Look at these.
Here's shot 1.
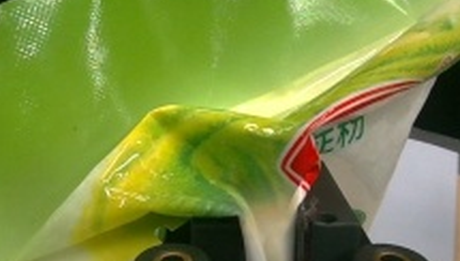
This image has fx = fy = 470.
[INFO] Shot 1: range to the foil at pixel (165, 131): 3.7 inches
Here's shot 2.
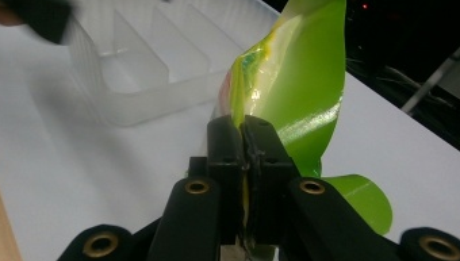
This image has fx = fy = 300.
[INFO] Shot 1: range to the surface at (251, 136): 3.4 inches
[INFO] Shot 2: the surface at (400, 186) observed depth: 13.8 inches
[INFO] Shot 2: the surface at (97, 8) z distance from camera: 12.6 inches
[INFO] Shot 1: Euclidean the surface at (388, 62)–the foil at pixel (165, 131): 1.8 inches
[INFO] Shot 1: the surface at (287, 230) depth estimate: 3.3 inches
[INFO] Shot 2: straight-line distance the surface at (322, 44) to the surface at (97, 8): 11.4 inches
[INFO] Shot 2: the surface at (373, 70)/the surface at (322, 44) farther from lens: The surface at (373, 70)
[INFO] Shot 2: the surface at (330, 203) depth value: 2.6 inches
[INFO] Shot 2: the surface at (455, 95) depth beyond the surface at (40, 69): 47.3 inches
